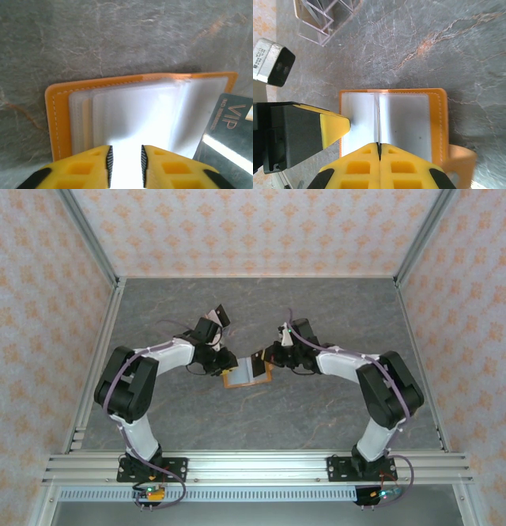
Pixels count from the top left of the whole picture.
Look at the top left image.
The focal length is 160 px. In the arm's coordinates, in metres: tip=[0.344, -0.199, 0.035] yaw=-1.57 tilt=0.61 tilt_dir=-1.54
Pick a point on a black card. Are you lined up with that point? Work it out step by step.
Black card: at (229, 134)
Going straight down, the gripper lands at: (119, 144)
Error right in the image ≈ 0.065 m
Error up in the image ≈ 0.002 m
Image right, in the arm's axes = (cos(yaw), sin(yaw)) = (cos(-1.57), sin(-1.57)) = (0.001, -1.000)
Image up, in the arm's axes = (-sin(yaw), cos(yaw)) = (1.000, 0.001)
Move = error right × image right + error up × image up = 0.065 × (0.001, -1.000) + 0.002 × (1.000, 0.001) = (0.002, -0.065) m
Target = tip + move = (0.344, -0.199) + (0.002, -0.065) = (0.346, -0.264) m
Distance to move = √(0.002² + (-0.065)²) = 0.065 m
Lined up (within 0.02 m)? 0.065 ≥ 0.02, so no
